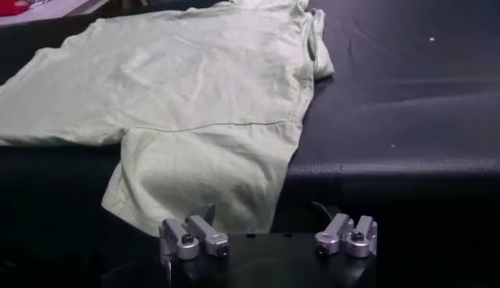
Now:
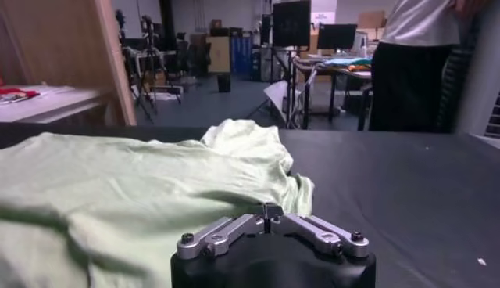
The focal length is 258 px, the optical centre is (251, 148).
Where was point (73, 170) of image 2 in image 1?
[142, 37]
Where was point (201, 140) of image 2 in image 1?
[230, 1]
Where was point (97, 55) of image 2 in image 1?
out of view
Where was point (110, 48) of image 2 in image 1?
out of view
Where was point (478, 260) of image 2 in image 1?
[431, 39]
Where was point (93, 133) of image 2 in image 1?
[136, 13]
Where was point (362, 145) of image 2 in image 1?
out of view
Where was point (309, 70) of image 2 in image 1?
out of view
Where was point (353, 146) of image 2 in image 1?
out of view
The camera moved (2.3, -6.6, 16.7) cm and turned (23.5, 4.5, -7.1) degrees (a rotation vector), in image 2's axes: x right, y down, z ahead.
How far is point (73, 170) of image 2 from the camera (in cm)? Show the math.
In image 1: (142, 37)
Lens distortion: small
With the camera's turn undone = (142, 37) rotated by (-23.5, -4.5, 7.1) degrees = (136, 134)
Disparity in x = 136 - 73 = 63 px
Pixels from centre = 136 - 251 = -115 px
Depth = (focal length * move right - pixels from centre * move ahead) / disparity = (258 * 2.3 - (-115) * 16.7) / 63 = (593.4 - (-1920.5)) / 63 = 2513.9 / 63 = 39.9 cm
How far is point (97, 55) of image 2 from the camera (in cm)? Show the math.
In image 1: out of view, so can't triangulate
Depth by eye ~ 138.3 cm
